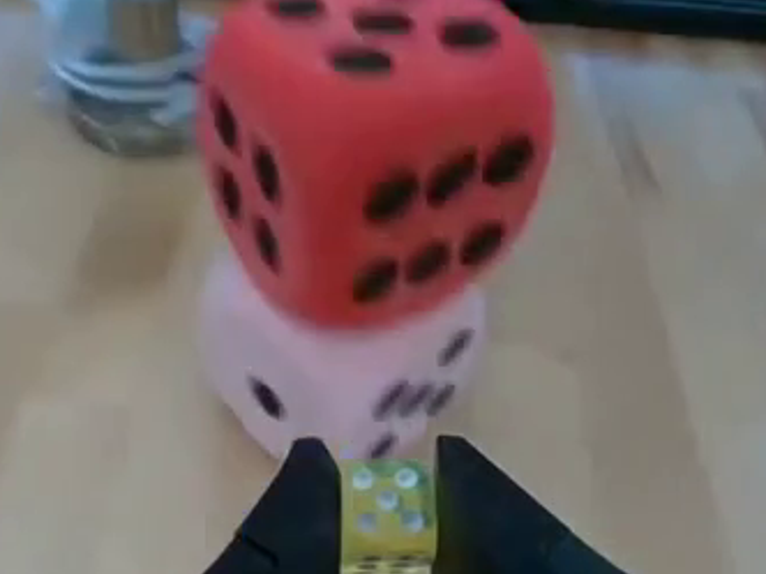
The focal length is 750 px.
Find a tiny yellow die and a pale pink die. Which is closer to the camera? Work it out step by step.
Tiny yellow die: at (388, 515), depth ≈ 9.2 cm
Pale pink die: at (335, 374), depth ≈ 23.7 cm
Comparison: 9.2 < 23.7
Closer to the camera: tiny yellow die
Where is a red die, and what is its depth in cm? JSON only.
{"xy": [374, 144], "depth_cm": 18.1}
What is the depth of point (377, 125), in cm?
18.0
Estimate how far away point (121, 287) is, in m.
0.355
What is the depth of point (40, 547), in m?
0.271
